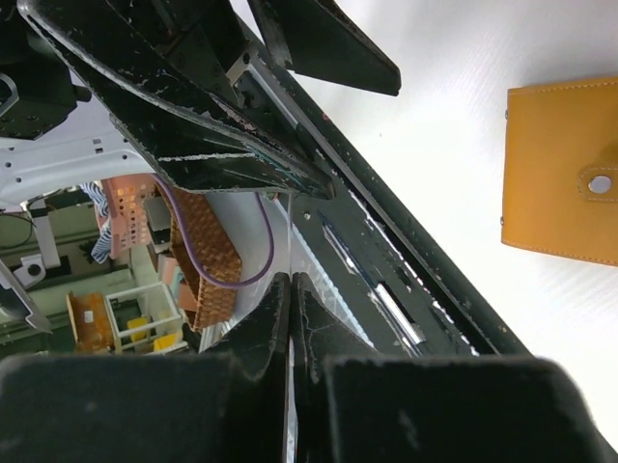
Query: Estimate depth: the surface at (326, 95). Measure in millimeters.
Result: approximately 446 millimeters
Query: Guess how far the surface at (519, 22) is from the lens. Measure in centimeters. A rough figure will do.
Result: approximately 27 centimeters
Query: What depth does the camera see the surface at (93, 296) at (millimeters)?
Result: approximately 4483 millimeters
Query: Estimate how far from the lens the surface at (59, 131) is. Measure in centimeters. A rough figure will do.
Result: approximately 42 centimeters
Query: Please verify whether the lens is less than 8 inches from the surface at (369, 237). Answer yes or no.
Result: no
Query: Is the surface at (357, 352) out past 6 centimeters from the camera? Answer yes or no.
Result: yes
